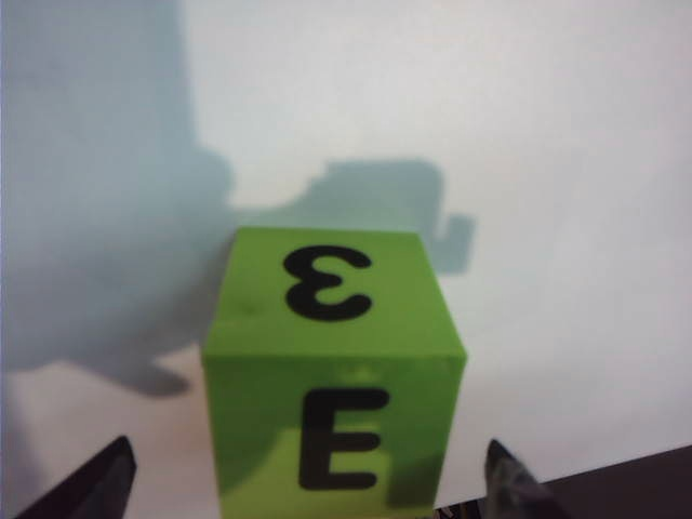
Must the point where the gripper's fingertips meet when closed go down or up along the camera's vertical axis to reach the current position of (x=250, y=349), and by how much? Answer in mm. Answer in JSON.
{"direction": "up", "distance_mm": 22}

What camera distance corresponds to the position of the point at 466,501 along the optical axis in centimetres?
20.6

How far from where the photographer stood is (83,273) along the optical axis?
136 millimetres

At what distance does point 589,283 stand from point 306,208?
0.091 meters

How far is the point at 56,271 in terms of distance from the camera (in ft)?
0.445

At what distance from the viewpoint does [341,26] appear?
0.110m

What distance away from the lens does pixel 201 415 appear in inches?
6.62

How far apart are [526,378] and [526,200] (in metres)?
0.069

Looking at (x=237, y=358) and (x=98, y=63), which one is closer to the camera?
(x=237, y=358)

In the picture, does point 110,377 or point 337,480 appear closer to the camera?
point 337,480

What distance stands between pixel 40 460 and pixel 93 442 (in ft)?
0.071

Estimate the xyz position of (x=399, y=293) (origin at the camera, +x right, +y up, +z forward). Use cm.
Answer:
(1.0, -0.7, 11.2)

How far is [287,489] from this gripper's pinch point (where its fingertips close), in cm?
1.8

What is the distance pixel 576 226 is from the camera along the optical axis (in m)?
0.142

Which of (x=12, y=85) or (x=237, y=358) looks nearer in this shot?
(x=237, y=358)

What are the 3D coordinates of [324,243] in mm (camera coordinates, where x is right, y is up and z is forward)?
(-8, 5, 128)

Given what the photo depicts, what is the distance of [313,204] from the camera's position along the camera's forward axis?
132mm

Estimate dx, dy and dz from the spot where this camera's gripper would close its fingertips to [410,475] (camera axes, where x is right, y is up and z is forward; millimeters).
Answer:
(21, -9, 14)

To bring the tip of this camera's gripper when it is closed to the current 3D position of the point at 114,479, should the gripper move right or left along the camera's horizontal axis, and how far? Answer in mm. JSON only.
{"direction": "left", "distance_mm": 33}

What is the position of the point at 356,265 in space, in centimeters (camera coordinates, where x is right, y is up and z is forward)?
(0.0, -0.1, 12.0)

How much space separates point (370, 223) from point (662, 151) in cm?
8.0

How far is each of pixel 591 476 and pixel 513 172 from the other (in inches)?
5.71

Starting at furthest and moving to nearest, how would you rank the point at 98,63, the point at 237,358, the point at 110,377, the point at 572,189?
the point at 110,377 → the point at 572,189 → the point at 98,63 → the point at 237,358

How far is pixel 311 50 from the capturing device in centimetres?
11.2

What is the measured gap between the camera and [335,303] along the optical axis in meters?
0.106

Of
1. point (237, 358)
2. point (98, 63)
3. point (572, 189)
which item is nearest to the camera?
point (237, 358)

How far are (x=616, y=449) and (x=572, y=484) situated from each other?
0.95 inches
